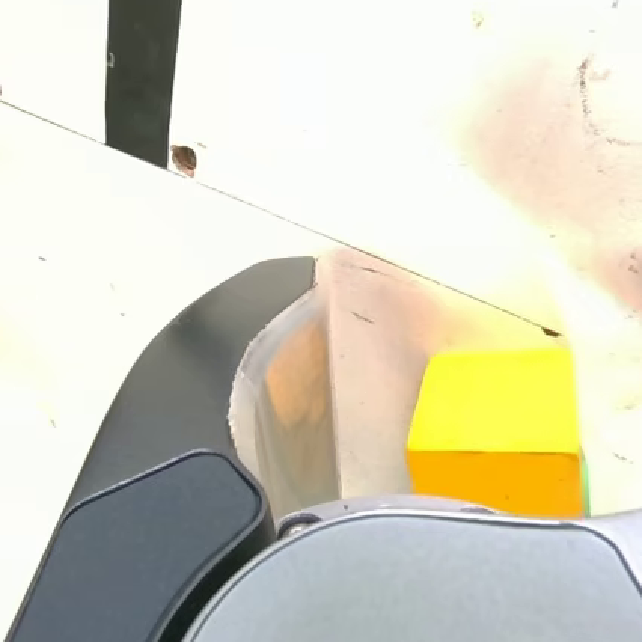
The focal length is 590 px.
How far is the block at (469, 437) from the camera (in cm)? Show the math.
Real size ≈ 3.9 cm
Endpoints: (409, 441), (577, 431)
Size in the image = √((577 − 409)² + (441 − 431)²) = 168 px
Depth = focal length × real size ÷ size in the image = 590 × 3.9 ÷ 168 = 13.7 cm
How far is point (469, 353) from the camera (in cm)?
17.1
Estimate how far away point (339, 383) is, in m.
0.193
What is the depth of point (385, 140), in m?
0.145
